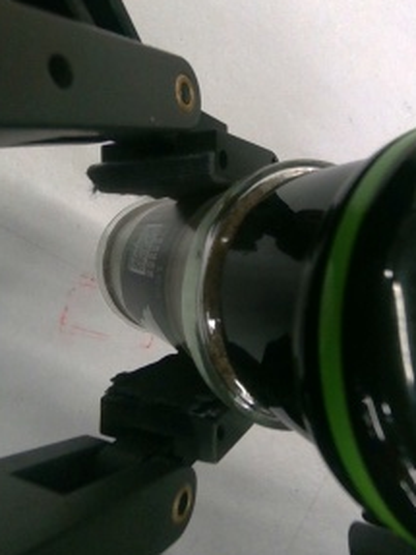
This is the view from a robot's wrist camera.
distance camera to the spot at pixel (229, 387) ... 3.1 inches
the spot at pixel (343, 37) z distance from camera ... 8.6 inches
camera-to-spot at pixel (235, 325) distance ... 2.8 inches
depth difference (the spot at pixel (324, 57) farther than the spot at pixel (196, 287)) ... 5.5 inches
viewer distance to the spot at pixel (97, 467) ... 3.1 inches
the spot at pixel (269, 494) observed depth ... 9.9 inches
